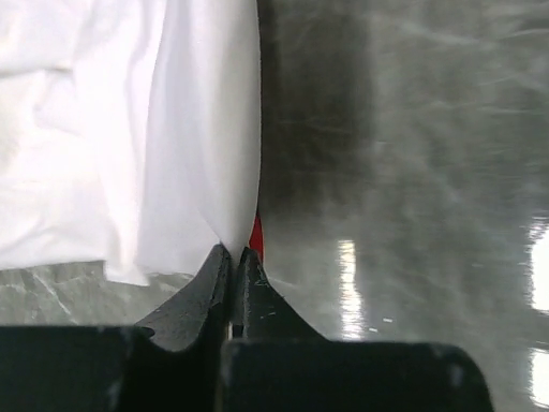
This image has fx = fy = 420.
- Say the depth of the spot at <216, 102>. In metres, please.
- 0.150m.
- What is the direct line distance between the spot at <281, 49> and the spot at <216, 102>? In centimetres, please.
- 14.5cm.
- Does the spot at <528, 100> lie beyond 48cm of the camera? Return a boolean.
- False
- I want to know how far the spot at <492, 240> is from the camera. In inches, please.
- 9.3in.
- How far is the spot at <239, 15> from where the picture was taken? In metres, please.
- 0.150m.
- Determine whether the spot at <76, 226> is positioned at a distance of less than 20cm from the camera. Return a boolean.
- False
